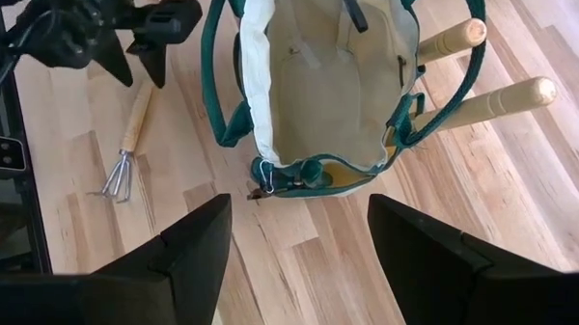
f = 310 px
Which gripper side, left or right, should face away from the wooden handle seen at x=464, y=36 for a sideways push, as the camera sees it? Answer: left
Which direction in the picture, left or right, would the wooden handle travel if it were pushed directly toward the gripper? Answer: left
